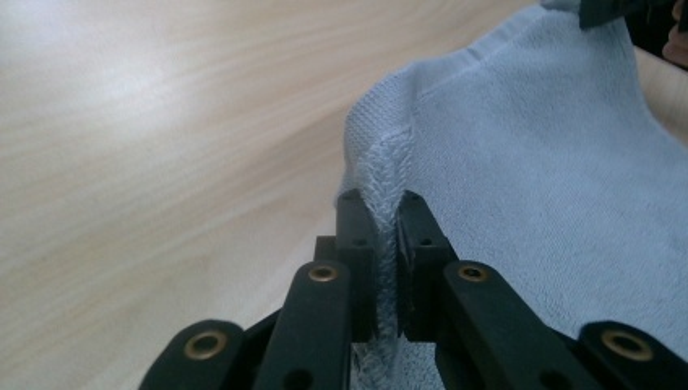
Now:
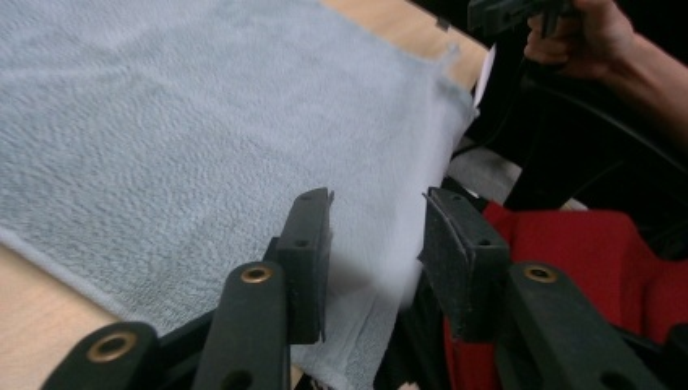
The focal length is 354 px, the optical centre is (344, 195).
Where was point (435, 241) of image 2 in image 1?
on the gripper
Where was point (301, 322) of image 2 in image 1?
on the gripper
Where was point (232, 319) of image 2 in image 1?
on the gripper
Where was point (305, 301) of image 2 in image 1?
on the gripper
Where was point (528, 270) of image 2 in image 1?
on the gripper
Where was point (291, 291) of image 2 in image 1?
on the gripper
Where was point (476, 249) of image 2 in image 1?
on the gripper
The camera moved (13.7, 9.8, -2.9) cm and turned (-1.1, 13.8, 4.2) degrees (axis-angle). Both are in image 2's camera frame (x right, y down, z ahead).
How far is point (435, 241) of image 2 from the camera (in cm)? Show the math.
Match in image 1: it moves with the camera, so can't triangulate
Depth by eye ≈ 9.4 cm
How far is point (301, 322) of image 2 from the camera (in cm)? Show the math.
Match in image 1: it moves with the camera, so can't triangulate
Depth by eye ≈ 7.8 cm
